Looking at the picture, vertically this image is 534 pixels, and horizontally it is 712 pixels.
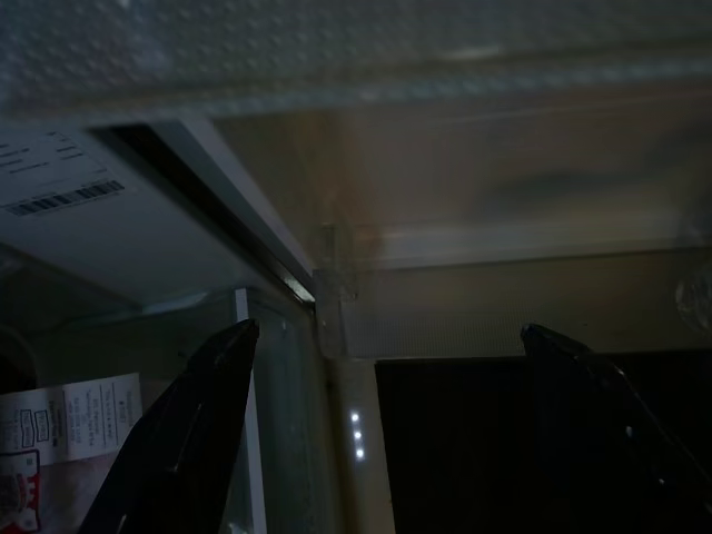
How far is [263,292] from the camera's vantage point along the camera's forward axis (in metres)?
0.418

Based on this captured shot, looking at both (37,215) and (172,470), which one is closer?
(172,470)

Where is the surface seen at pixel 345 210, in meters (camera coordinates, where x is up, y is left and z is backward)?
(0.042, 0.012, -0.351)

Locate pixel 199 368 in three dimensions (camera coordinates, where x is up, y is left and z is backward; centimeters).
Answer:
(-1.9, 2.9, -8.2)

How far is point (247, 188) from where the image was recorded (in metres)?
0.222

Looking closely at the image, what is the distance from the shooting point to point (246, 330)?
10.0 centimetres

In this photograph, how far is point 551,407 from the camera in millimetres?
92

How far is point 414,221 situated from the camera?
36.7cm

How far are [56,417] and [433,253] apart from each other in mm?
273

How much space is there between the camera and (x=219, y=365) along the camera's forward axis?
8.3 centimetres

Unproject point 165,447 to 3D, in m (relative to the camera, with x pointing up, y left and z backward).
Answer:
(-0.027, 0.029, -0.067)

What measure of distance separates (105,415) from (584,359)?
25.2 cm

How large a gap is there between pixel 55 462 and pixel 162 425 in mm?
219

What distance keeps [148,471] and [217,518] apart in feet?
0.071

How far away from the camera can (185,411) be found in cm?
7.3

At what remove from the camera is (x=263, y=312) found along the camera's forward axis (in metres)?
0.420

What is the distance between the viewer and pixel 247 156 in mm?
203

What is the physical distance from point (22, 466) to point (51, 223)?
126 mm

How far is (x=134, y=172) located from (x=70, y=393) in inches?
4.94
